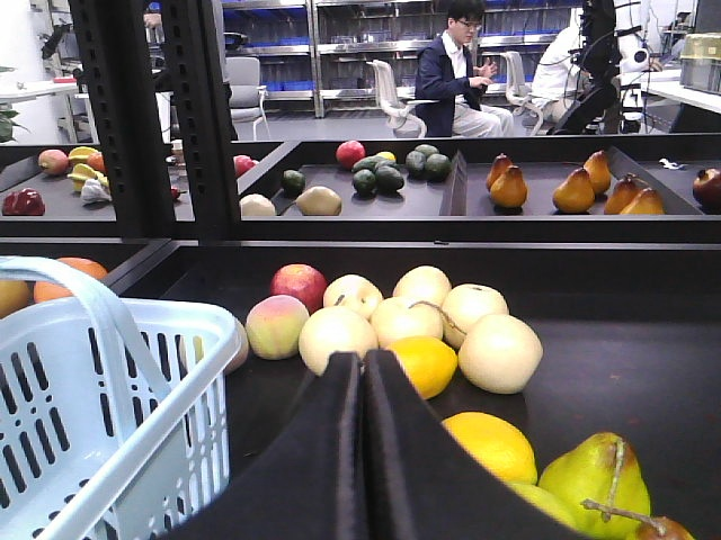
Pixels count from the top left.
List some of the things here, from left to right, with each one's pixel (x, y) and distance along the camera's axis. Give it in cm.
red apple: [53, 162], 161.5 cm
white plastic basket: [113, 417], 31.6 cm
green avocado: [293, 182], 131.5 cm
red apple: [302, 281], 73.1 cm
red apple: [347, 153], 151.8 cm
green avocado: [364, 182], 128.4 cm
green avocado: [389, 179], 129.5 cm
brown pear: [500, 163], 121.3 cm
brown pear: [510, 190], 113.7 cm
brown pear: [576, 195], 110.1 cm
brown pear: [596, 165], 118.4 cm
green pear: [604, 468], 38.6 cm
brown pear: [625, 190], 100.4 cm
brown pear: [648, 200], 94.3 cm
red apple: [706, 188], 106.9 cm

